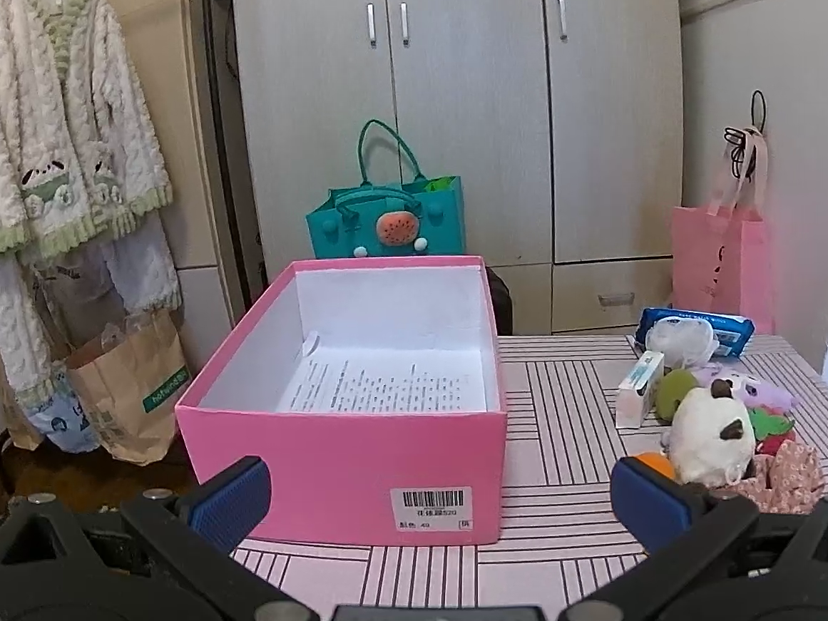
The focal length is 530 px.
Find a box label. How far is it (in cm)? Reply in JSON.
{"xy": [418, 509], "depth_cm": 32.5}
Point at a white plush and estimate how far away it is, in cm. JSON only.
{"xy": [707, 451], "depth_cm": 34.1}
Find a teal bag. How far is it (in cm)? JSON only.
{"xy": [366, 219], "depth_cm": 103.0}
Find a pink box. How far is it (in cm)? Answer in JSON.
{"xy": [358, 377], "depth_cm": 54.7}
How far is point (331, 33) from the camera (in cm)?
103.9
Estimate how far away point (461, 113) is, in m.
1.135
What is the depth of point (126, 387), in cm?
114.8
